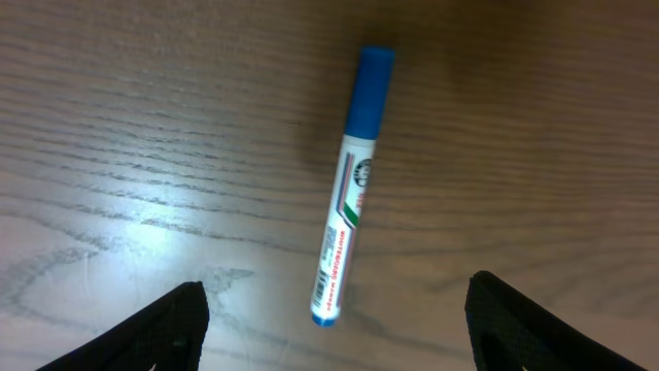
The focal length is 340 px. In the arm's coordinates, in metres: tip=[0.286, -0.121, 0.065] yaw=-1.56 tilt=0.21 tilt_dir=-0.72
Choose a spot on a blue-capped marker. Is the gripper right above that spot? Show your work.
Blue-capped marker: pixel (376, 61)
Going straight down, the gripper lands at: (305, 212)
Offset right in the image: about 0.030 m
Offset up in the image: about 0.071 m
Image right, in the arm's axes = (cos(yaw), sin(yaw)) = (cos(-1.56), sin(-1.56)) = (0.011, -1.000)
Image up, in the arm's axes = (-sin(yaw), cos(yaw)) = (1.000, 0.011)
Move = offset right * image right + offset up * image up = 0.030 * (0.011, -1.000) + 0.071 * (1.000, 0.011) = (0.071, -0.029) m
Target = tip + move = (0.286, -0.121) + (0.071, -0.029) = (0.357, -0.150) m
Length of the move = sqrt(0.071^2 + (-0.029)^2) = 0.077 m
Lined up (within 0.02 m)? 0.077 >= 0.02, so no
